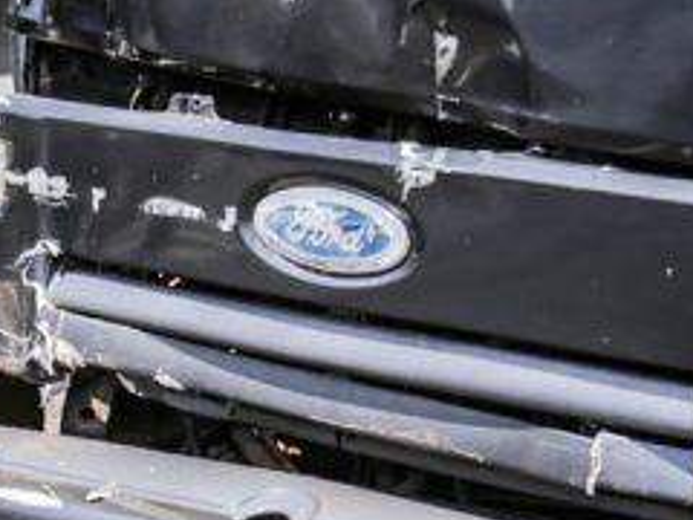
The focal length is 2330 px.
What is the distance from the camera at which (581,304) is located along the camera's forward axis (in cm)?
329

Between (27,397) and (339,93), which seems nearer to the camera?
(339,93)

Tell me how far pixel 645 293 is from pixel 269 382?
2.13ft

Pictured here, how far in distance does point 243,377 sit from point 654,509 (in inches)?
27.3

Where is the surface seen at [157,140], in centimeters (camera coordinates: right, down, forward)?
(-30, -19, 371)

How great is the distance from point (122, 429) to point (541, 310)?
35.7 inches

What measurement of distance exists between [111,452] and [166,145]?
50cm

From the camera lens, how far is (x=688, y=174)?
3.22 meters

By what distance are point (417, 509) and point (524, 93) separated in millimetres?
632

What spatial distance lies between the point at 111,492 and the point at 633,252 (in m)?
0.86

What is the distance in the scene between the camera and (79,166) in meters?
3.82

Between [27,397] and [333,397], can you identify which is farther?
[27,397]

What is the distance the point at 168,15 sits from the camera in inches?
147

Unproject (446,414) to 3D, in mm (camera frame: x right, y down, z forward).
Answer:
(143, 225, 3438)

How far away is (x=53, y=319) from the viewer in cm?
387

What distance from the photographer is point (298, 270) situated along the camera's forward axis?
3.55 meters

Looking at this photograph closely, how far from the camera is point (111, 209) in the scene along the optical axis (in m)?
3.78

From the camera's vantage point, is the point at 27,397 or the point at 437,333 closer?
the point at 437,333

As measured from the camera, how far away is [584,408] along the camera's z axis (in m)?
3.30

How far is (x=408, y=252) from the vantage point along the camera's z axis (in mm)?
3439

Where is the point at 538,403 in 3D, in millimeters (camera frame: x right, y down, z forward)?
(268, 201, 3345)
